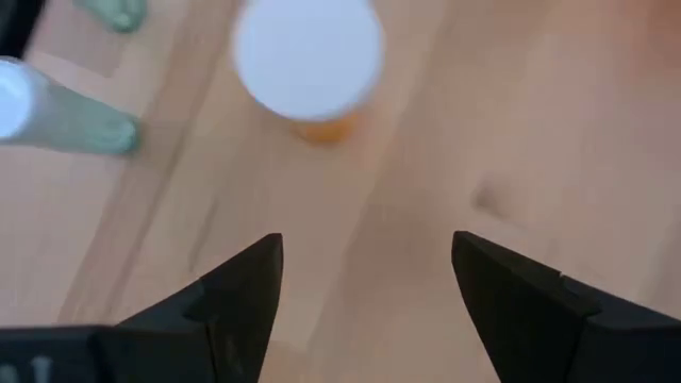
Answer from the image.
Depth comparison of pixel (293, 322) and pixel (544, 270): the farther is pixel (293, 322).
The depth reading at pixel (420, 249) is seventeen centimetres.
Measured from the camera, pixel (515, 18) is seventeen centimetres away.
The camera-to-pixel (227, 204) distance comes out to seventeen centimetres.
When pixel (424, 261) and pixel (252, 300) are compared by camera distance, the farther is pixel (424, 261).
